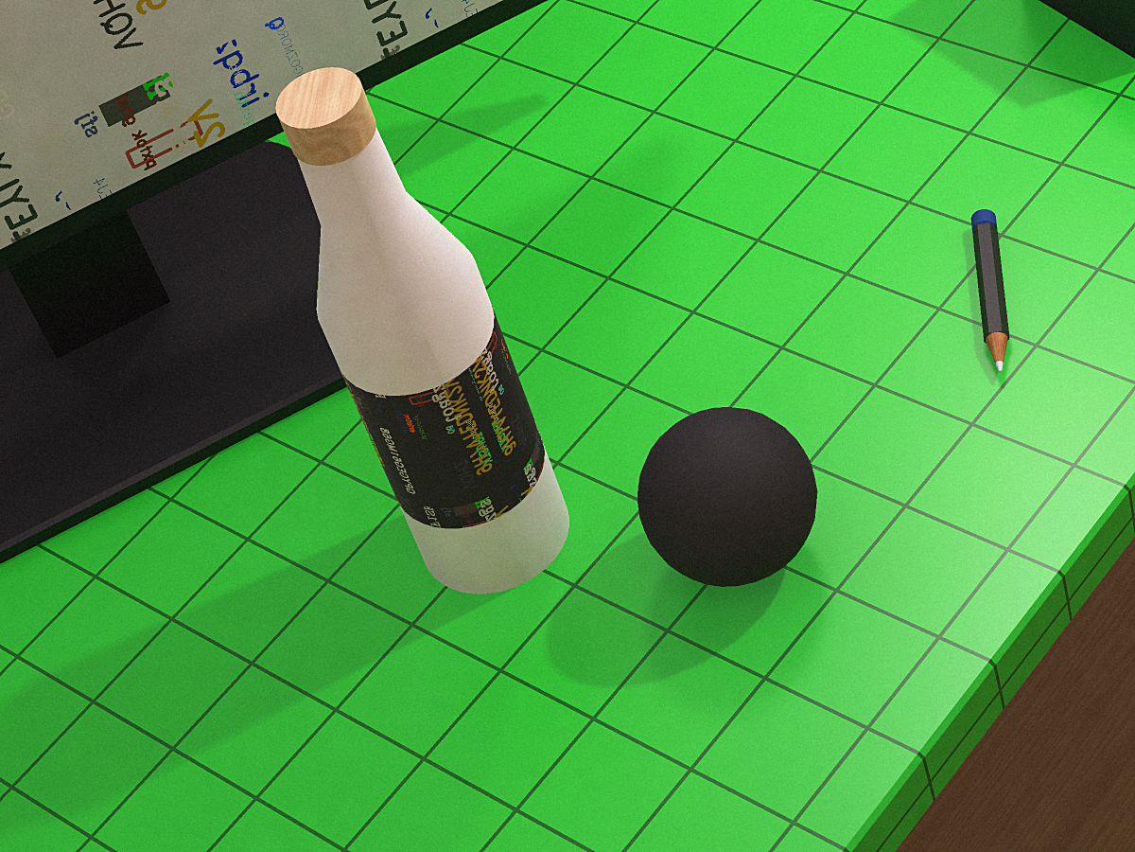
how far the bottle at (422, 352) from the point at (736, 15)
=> Roughly 0.36 metres.
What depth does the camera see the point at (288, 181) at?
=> Roughly 1.26 metres.
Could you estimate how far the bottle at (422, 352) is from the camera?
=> Roughly 0.99 metres.
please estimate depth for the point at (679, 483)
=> Roughly 1.01 metres.
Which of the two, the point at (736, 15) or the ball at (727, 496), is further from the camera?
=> The point at (736, 15).
